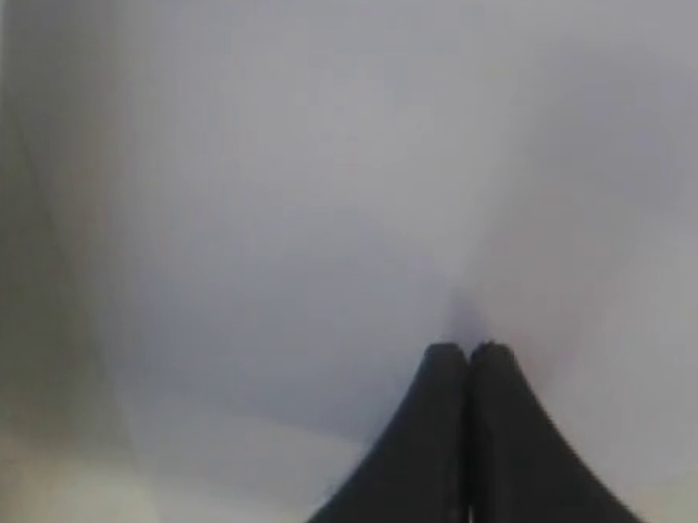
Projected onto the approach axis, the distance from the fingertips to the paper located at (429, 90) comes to 1.9 cm.
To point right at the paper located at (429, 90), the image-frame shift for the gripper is up.
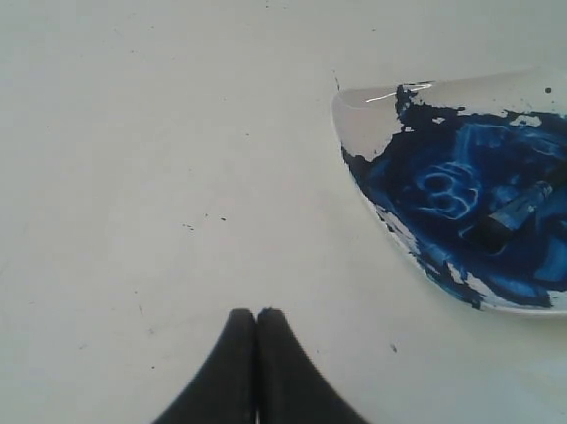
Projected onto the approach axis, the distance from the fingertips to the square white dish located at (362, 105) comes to 32.0 cm.
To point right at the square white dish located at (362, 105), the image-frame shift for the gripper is up.
